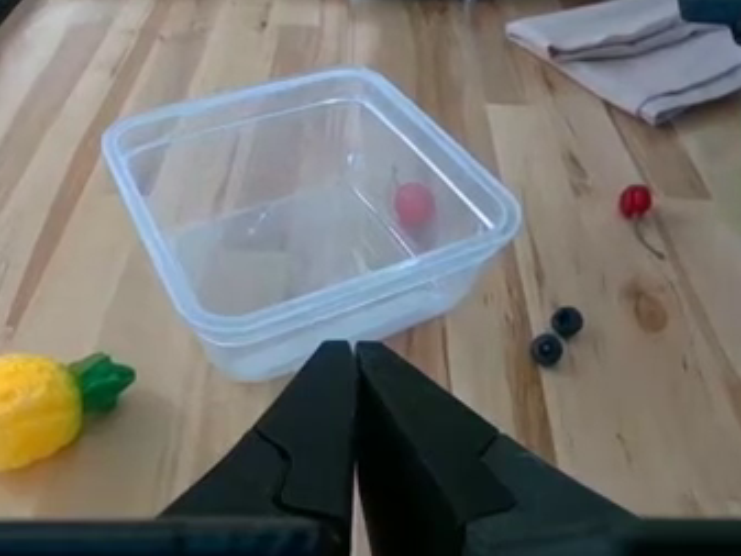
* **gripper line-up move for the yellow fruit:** 12.7 centimeters to the left / 10.1 centimeters down
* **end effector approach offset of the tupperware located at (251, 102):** 32.2 centimeters
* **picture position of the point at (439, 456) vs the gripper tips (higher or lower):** lower
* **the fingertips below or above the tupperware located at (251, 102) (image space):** below
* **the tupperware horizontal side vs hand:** left
